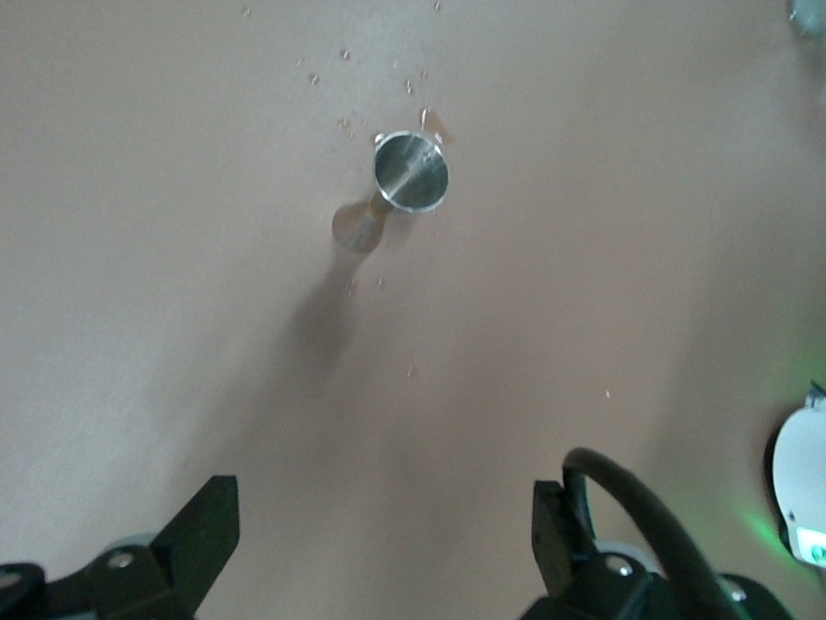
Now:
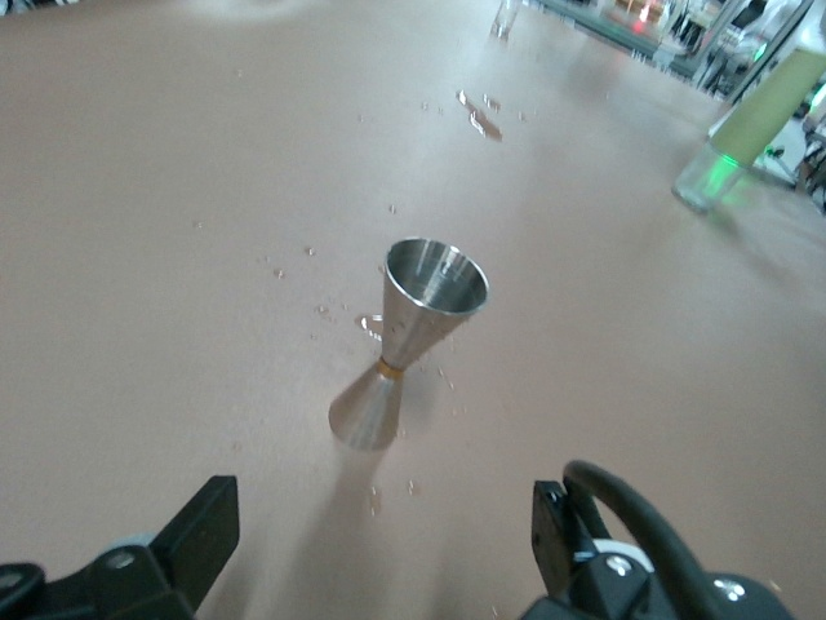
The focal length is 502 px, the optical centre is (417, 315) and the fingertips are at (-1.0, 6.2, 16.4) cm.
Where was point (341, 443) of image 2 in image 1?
[337, 243]
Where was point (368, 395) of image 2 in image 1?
[359, 222]
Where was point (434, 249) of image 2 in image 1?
[418, 142]
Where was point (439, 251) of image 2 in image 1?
[422, 144]
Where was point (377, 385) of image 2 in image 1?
[365, 218]
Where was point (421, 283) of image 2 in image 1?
[404, 165]
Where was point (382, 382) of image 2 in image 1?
[369, 218]
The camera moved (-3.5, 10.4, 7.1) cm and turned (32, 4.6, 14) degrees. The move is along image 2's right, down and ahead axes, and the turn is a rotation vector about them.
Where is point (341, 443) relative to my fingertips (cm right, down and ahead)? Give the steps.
Same point in image 1: (337, 243)
Lens distortion: small
Without the rotation = (337, 243) rotated by (-32, -4.6, -14) degrees = (305, 566)
Disparity in y = 566 - 443 = 123 px
Pixels from centre = 566 - 315 = 251 px
Depth = (focal length * move down - pixels from centre * move ahead) / disparity = (502 * 10.4 - 251 * 7.1) / 123 = (5220.8 - 1782.1) / 123 = 3438.7 / 123 = 28.0 cm
Right of the camera = (x - centre x) * depth / focal length = (341 - 417) * 28.0 / 502 = -4.2 cm
Down from the camera = (y - centre y) * depth / focal length = (443 - 315) * 28.0 / 502 = 7.1 cm
Offset = (right, down, depth) - fingertips = (-4.2, 7.1, 28.0) - (-1.0, 6.2, 16.4) = (-3.2, 0.9, 11.6) cm
Between the fingers? no
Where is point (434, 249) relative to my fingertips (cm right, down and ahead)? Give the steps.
Same point in image 1: (418, 142)
Lens distortion: small
Without the rotation = (418, 142) rotated by (-32, -4.6, -14) degrees = (371, 438)
Disparity in y = 438 - 249 = 189 px
Pixels from centre = 438 - 315 = 123 px
Depth = (focal length * move down - pixels from centre * move ahead) / disparity = (502 * 10.4 - 123 * 7.1) / 189 = (5220.8 - 873.3) / 189 = 4347.5 / 189 = 23.0 cm
Right of the camera = (x - centre x) * depth / focal length = (434 - 417) * 23.0 / 502 = 0.8 cm
Down from the camera = (y - centre y) * depth / focal length = (249 - 315) * 23.0 / 502 = -3.0 cm
Offset = (right, down, depth) - fingertips = (0.8, -3.0, 23.0) - (-1.0, 6.2, 16.4) = (1.8, -9.2, 6.6) cm
Between the fingers? no
